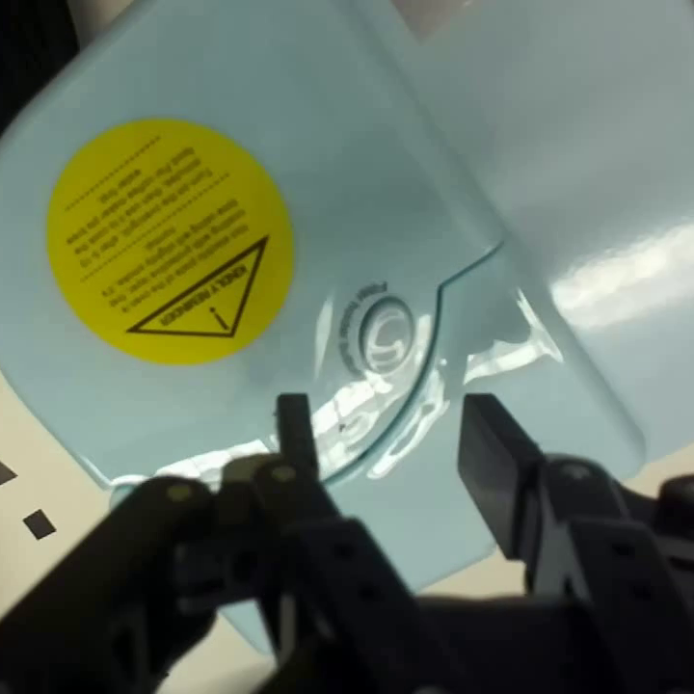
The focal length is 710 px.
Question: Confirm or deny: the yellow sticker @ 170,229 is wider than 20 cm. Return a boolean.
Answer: false

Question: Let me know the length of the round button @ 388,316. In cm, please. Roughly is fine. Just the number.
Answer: 2

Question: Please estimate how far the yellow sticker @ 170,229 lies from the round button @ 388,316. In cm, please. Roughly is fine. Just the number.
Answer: 6

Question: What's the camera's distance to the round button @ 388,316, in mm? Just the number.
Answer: 181

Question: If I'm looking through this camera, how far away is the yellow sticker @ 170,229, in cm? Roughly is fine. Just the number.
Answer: 18

